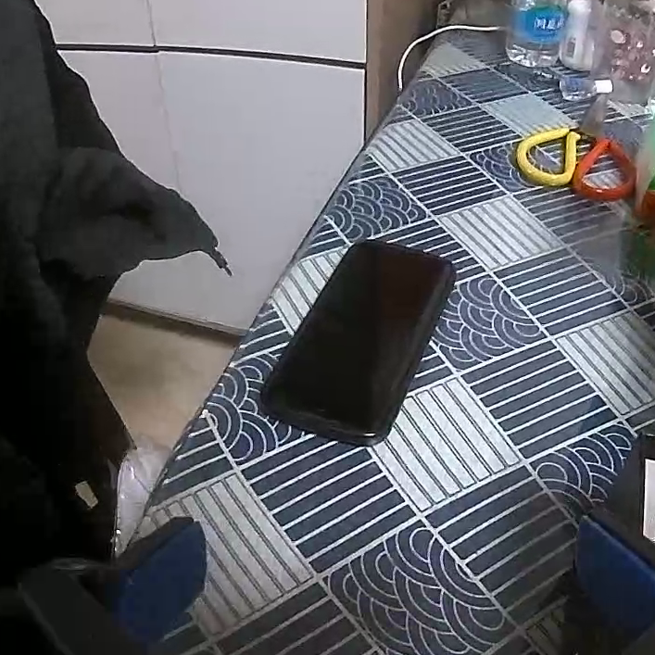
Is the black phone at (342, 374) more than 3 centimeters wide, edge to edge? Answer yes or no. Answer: yes
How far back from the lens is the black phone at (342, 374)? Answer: 0.405 meters or so.
